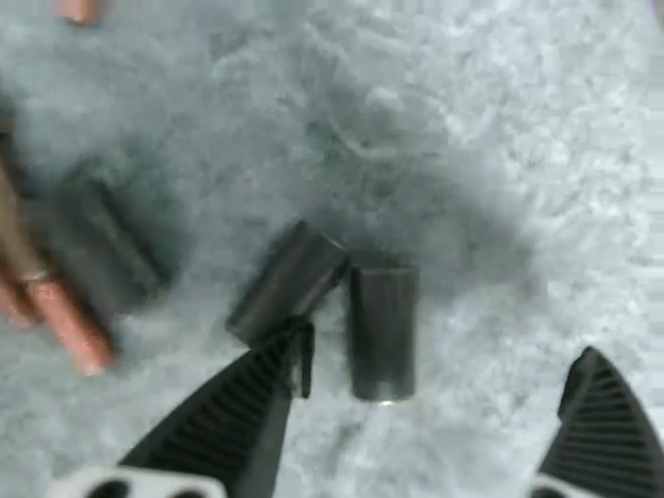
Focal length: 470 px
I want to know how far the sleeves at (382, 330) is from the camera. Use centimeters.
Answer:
11.7 cm
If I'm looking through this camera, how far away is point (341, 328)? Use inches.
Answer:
5.1 in
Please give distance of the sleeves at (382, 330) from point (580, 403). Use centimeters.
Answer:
4.5 cm
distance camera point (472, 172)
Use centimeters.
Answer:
12.9 cm
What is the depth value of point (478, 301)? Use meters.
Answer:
0.131 m
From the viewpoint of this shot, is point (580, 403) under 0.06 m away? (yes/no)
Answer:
no
